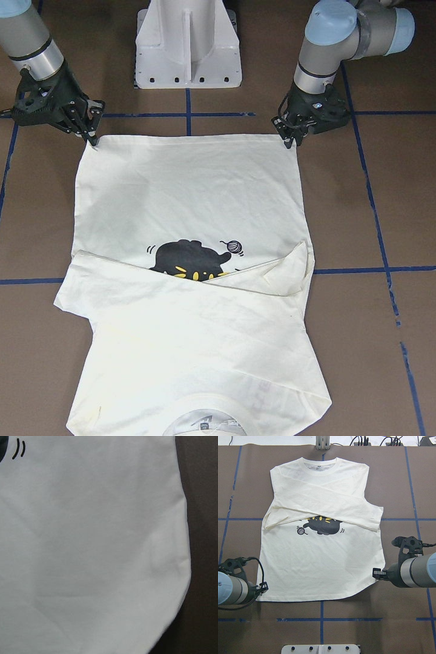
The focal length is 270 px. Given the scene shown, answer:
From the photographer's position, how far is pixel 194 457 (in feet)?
0.773

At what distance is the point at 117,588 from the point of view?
23.7cm

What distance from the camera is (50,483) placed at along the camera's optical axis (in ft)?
0.875

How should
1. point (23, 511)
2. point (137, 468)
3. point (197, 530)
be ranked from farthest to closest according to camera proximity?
point (23, 511)
point (137, 468)
point (197, 530)

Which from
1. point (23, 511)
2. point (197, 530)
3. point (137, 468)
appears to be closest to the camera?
point (197, 530)

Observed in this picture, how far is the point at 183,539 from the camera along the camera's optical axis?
0.229m

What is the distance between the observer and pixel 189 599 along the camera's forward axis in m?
0.222

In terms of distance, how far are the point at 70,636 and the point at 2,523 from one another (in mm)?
132

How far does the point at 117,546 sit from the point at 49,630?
0.100 metres

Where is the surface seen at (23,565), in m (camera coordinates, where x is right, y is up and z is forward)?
(-0.084, -0.021, 0.263)

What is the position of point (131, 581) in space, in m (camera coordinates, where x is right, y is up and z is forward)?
(0.020, -0.032, 0.235)

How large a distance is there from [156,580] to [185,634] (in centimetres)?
4.9

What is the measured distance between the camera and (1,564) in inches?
10.59

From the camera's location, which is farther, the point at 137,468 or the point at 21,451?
the point at 21,451

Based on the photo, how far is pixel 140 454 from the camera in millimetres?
248

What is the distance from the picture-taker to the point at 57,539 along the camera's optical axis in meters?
0.258

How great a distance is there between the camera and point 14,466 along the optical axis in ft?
0.916

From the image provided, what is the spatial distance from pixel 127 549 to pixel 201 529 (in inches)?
2.55

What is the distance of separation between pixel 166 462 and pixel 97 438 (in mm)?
71

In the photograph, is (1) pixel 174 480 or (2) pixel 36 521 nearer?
(1) pixel 174 480

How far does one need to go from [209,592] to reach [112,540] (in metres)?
0.094

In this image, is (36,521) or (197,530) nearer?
(197,530)

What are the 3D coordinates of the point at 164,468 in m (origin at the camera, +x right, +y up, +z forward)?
(0.050, 0.069, 0.241)
